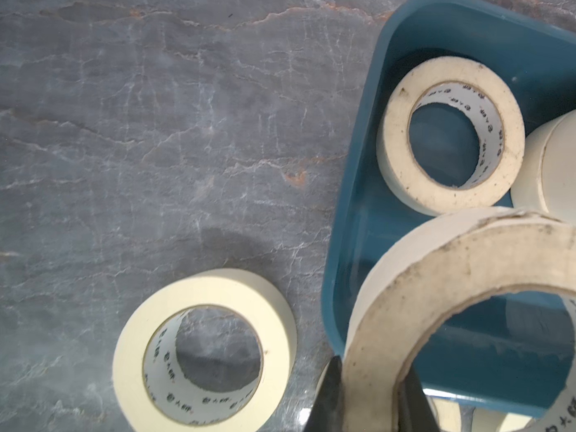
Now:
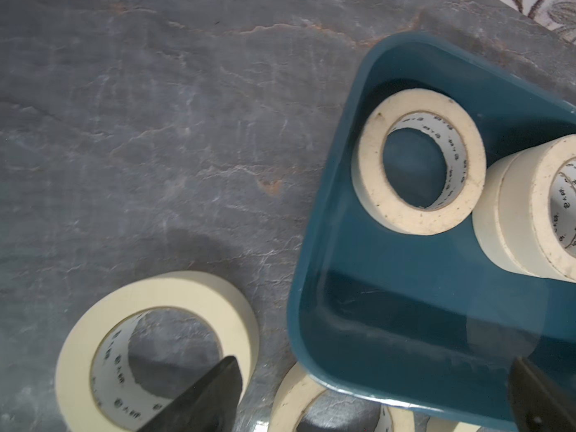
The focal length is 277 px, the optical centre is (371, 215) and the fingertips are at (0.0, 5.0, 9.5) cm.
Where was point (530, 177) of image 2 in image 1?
out of view
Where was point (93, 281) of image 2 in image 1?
[139, 283]
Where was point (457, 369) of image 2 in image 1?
[503, 356]
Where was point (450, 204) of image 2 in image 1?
[486, 181]
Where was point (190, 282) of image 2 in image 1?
[226, 280]
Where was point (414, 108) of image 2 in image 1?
[439, 79]
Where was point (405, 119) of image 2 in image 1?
[431, 92]
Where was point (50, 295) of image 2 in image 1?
[103, 298]
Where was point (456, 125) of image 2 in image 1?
[488, 93]
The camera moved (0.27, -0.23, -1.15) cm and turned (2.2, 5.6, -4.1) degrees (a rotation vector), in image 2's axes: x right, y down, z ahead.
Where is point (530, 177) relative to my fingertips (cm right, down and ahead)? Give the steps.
Match in image 1: out of view, so can't triangulate
Depth by eye ≈ 21.7 cm
Right of the camera ≈ 12.5 cm
Down from the camera ≈ -2.8 cm
Offset = (right, down, depth) - fingertips = (12.5, -2.8, 21.7) - (0.0, 5.0, 9.5) = (12.5, -7.8, 12.2) cm
Between the fingers? no
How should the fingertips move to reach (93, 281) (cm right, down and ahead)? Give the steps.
Match in image 1: (139, 283)
Lens distortion: small
Without the rotation = (139, 283) rotated by (-2.2, -5.6, 4.1) degrees = (81, 282)
Disparity in x = 81 - 93 = -12 px
Pixels from centre = 81 - 371 = -290 px
Depth = (focal length * move right - pixels from centre * move ahead) / disparity = (277 * 0.27 - (-290) * (-1.15)) / (-12) = (74.79 - 333.5) / (-12) = -258.71 / (-12) = 21.6 cm
Right of the camera ≈ -21.8 cm
Down from the camera ≈ 4.8 cm
Offset = (right, down, depth) - fingertips = (-21.8, 4.8, 21.6) - (0.0, 5.0, 9.5) = (-21.8, -0.2, 12.1) cm
Between the fingers? no
